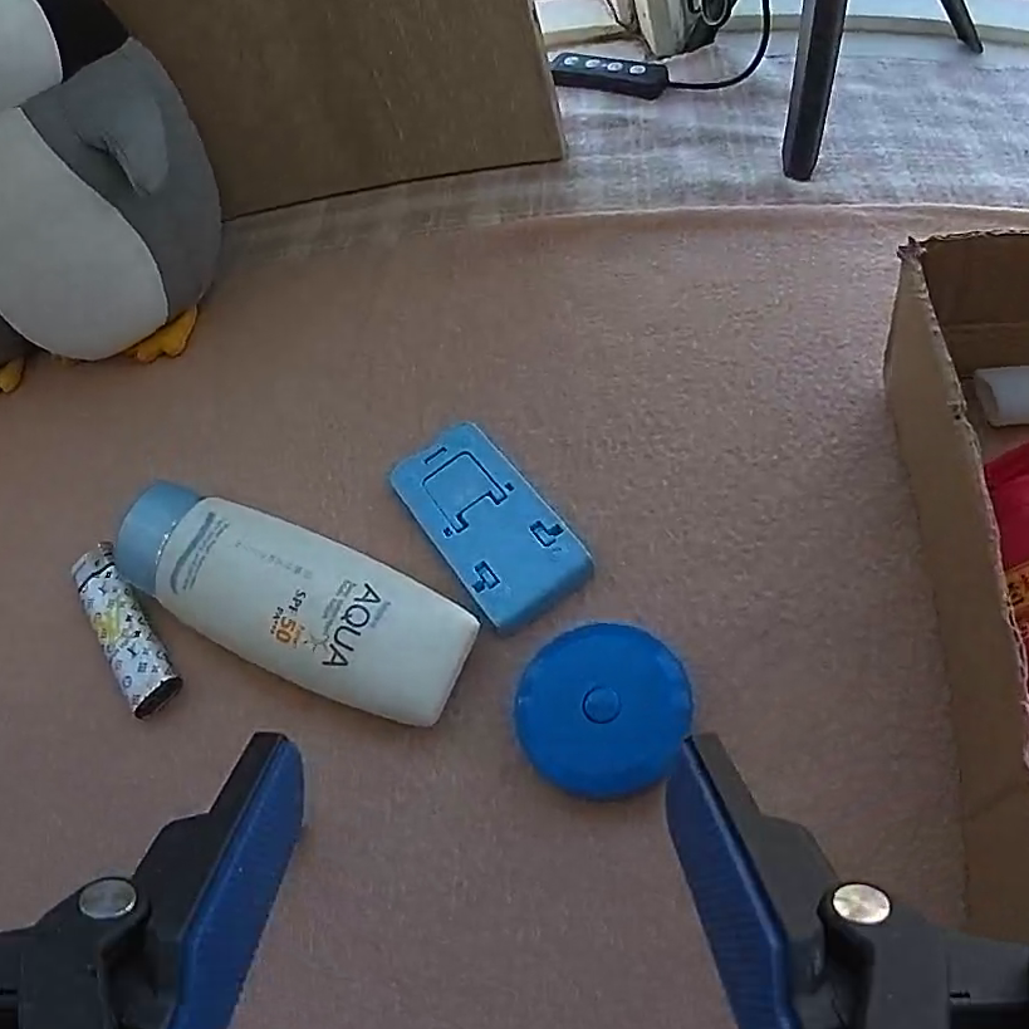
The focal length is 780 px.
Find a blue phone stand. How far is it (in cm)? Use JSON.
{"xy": [491, 540], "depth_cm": 24.6}
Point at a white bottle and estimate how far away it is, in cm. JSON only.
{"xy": [315, 622], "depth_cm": 22.9}
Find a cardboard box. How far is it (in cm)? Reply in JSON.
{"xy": [931, 383], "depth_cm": 17.7}
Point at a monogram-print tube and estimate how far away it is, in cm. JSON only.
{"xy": [127, 641], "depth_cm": 26.6}
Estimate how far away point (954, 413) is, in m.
0.160
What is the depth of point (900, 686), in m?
0.196
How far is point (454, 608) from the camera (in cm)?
22.8
